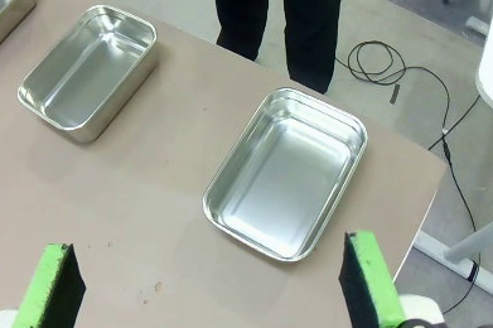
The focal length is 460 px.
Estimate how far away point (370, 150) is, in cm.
52.9
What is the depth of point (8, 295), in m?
0.512
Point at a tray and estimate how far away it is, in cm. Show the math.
Location: (276, 189)
Opposite edges: (235, 145), (338, 201)
Apparent size = √((338 − 235)² + (201 − 145)²) = 117 px
Real size ≈ 13.2 cm
Depth = focal length × real size / apparent size = 460 × 13.2 / 117 = 51.9 cm
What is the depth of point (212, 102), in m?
0.586
